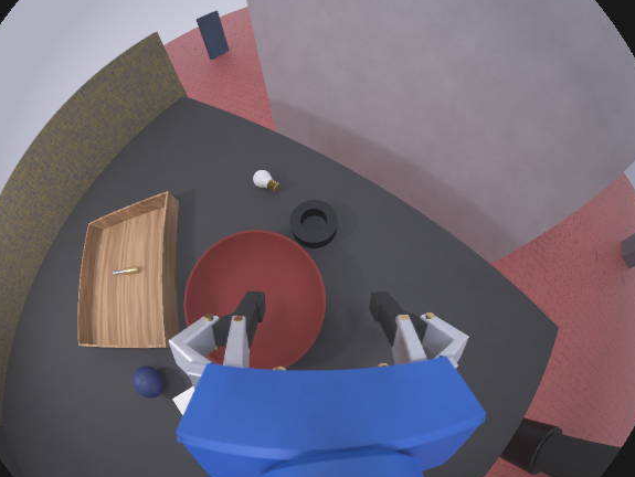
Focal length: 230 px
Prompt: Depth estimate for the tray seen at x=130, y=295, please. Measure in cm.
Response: Looks like 25.9 cm.

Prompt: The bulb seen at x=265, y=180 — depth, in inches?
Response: Estimated at 11.9 in.

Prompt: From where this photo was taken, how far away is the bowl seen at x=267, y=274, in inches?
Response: The depth is 10.6 in.

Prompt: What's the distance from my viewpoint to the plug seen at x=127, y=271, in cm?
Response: 26.2 cm.

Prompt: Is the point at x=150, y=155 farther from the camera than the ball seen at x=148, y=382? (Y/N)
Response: Y

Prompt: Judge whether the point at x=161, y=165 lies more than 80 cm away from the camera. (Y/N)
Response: N

